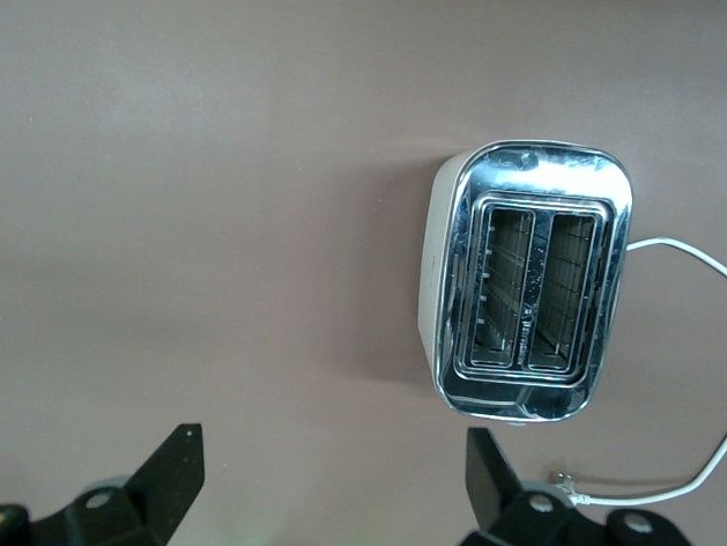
From the camera's viewpoint, is the point at column 49, row 100 closer in than the point at column 486, row 230?
no
Is the point at column 160, row 392 less than 46 centimetres out from the lens?
no
how far is the point at column 698, row 208 from the point at column 486, row 230 in real life
Round it. Spell it out.
thirty-six centimetres
how far away is the point at column 372, row 263 from the point at column 290, row 115
Round it. Spell it out.
twenty centimetres
Work out how far the point at column 290, row 115 is from the camera's viewpoint. Round it. Spell it out.
fifty-three centimetres
